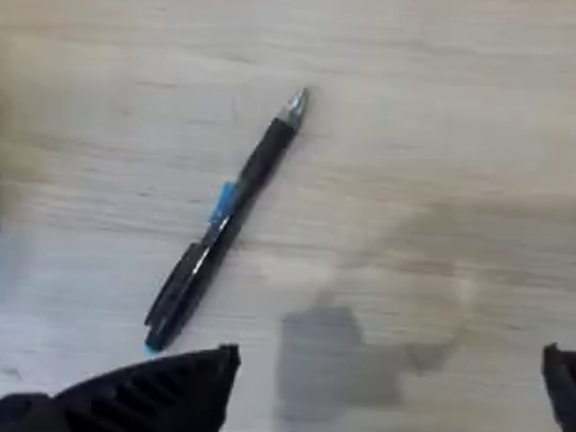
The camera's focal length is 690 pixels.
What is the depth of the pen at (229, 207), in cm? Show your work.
Actual span: about 14.3 cm
Opposite edges: (148, 350), (295, 93)
Span in pixels = sqrt((295 - 148)^2 + (350 - 93)^2) = 296 px
Depth = focal length * actual span / span in pixels = 690 * 14.3 / 296 = 33.3 cm
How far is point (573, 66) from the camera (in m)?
0.326
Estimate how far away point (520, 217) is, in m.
0.331
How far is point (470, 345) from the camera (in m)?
0.336
